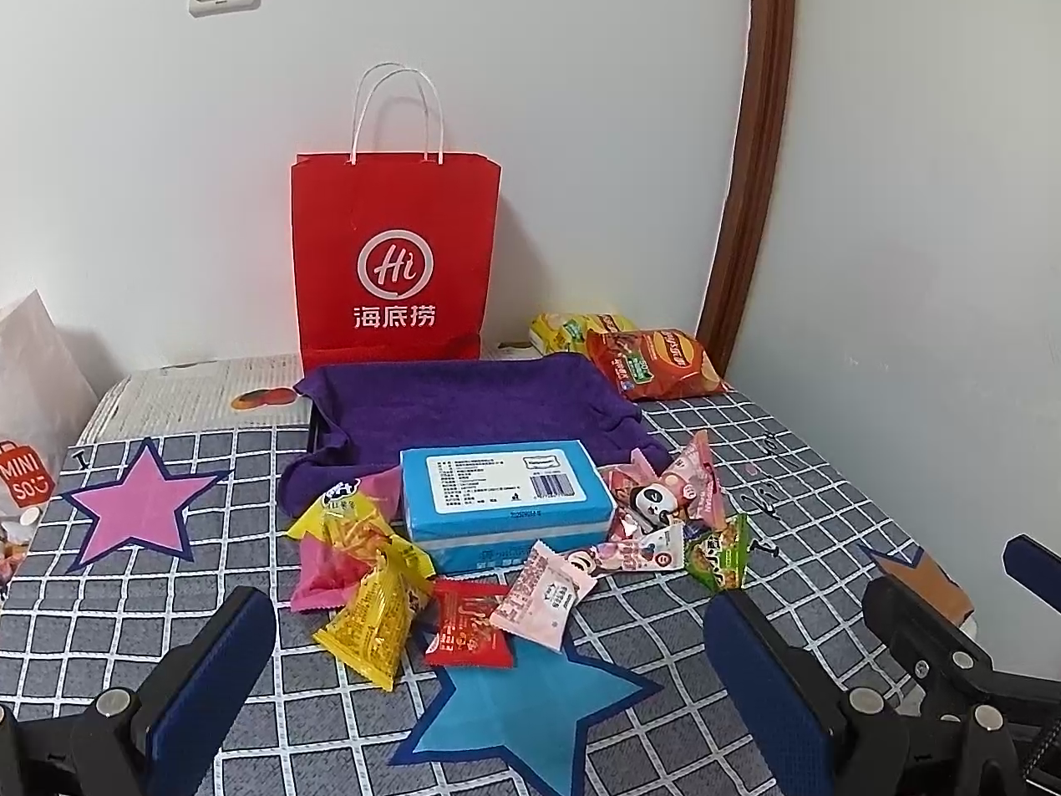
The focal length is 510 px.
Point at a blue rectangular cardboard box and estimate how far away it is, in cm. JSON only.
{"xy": [479, 507], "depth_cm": 36.4}
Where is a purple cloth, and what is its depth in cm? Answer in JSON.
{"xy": [381, 409], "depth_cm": 56.3}
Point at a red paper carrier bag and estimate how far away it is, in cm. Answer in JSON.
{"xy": [390, 235], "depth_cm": 51.5}
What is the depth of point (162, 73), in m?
0.396
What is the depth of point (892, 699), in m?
0.271
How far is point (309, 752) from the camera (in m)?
0.241
